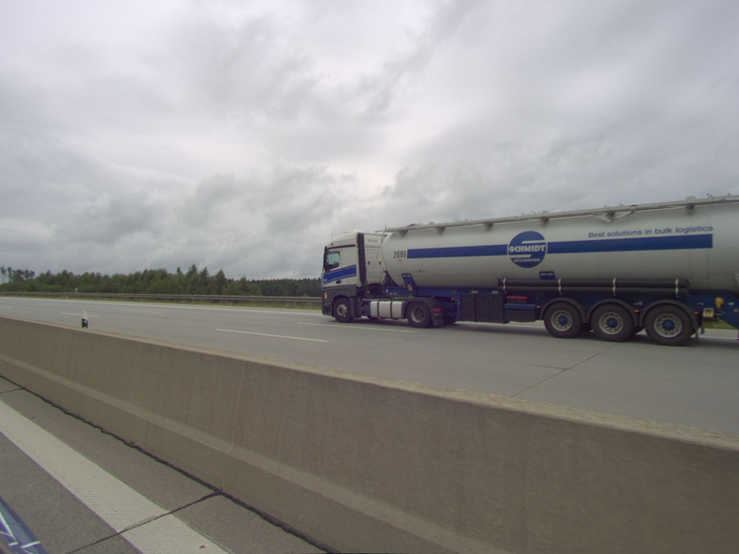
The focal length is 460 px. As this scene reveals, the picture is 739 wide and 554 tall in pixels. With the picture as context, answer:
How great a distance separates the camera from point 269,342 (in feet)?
45.3

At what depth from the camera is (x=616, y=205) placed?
12.9 metres

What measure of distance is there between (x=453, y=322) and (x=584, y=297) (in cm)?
459

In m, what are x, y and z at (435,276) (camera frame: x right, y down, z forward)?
(2.52, -0.02, 17.78)

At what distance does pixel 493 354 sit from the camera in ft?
35.8

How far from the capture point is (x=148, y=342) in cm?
1394

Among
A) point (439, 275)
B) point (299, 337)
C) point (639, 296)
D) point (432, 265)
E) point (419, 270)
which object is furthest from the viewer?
point (419, 270)

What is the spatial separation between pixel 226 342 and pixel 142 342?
2.56 m

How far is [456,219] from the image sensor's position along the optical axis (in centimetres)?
1722

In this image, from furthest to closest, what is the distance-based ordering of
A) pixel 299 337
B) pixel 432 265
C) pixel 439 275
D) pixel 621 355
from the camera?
1. pixel 432 265
2. pixel 439 275
3. pixel 299 337
4. pixel 621 355

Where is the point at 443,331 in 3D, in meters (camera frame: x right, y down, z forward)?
(2.66, 1.89, 16.61)

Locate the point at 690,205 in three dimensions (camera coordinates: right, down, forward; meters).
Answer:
(8.27, -1.79, 12.09)

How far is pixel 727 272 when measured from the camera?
11.5m

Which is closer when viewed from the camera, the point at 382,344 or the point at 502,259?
the point at 382,344

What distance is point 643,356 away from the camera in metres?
10.4

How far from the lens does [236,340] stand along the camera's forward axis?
1419 centimetres

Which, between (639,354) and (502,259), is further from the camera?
(502,259)

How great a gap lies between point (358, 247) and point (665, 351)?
11055 mm

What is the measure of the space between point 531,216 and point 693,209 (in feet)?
13.2

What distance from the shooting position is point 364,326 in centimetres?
1828

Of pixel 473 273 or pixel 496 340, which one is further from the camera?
pixel 473 273

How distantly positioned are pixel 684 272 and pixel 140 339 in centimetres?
1598

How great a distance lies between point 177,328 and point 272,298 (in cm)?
1330
